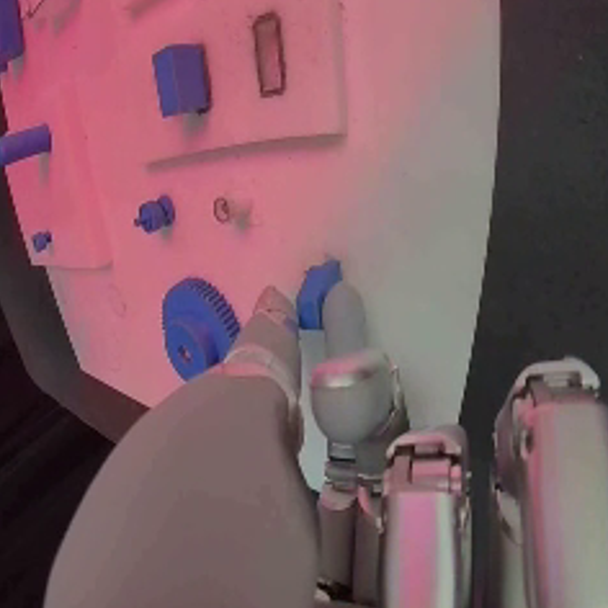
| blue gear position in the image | (197, 323) |
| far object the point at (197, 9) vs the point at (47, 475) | The point at (47, 475) |
